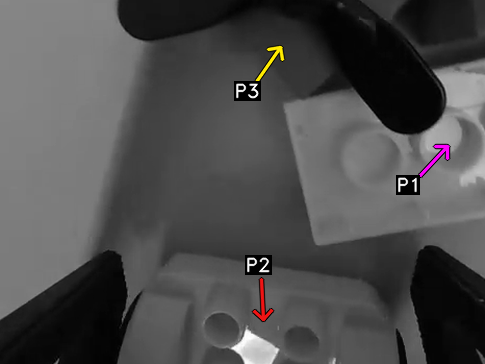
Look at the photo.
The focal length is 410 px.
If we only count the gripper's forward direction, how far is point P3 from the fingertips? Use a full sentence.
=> Measured along the approach axis, the fingertips are short of point P3 by 0.006m.
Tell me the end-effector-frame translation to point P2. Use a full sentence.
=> For the tool tip to get to point P2, move it 0.001m to the left, 0.000m down and 0.013m back.
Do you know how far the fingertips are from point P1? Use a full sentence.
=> The distance separating point P1 from the fingertips is 0.048m.
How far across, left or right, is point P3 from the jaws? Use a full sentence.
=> The left-right offset of point P3 with respect to the end effector is 0.002m to the right.
